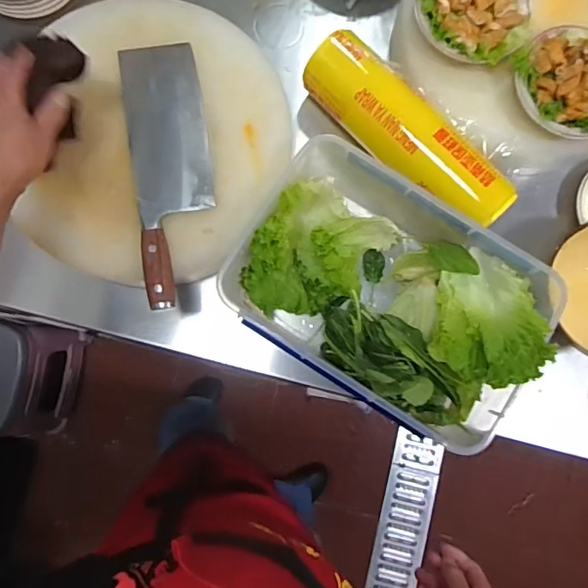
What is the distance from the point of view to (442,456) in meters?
1.302

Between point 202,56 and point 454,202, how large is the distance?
0.362 metres

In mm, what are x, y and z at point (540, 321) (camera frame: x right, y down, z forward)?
(275, 30, 535)

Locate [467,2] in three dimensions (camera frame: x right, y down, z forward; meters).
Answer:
(0.217, -0.365, 0.600)

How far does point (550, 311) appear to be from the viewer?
545 mm

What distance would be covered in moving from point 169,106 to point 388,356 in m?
0.407

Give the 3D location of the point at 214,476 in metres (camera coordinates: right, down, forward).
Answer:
(-0.088, 0.202, 0.530)

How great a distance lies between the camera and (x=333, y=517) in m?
1.254

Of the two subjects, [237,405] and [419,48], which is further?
[237,405]

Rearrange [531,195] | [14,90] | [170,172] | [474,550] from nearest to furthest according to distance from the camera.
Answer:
[14,90] < [170,172] < [531,195] < [474,550]

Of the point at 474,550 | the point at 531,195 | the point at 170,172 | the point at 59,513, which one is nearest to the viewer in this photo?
the point at 170,172

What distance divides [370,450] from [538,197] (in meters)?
0.848

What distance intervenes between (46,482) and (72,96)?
0.950m

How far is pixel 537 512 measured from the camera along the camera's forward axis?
4.311 ft

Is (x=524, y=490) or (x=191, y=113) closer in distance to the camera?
(x=191, y=113)

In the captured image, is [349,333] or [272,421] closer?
[349,333]

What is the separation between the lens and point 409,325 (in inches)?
23.44

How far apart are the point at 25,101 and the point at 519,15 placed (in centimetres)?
57.9

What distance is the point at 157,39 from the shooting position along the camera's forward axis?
59.8cm

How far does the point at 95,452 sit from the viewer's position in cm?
118.5

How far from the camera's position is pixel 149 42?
1.957 ft

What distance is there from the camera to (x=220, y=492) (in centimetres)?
50.7

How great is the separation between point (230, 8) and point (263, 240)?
372 millimetres
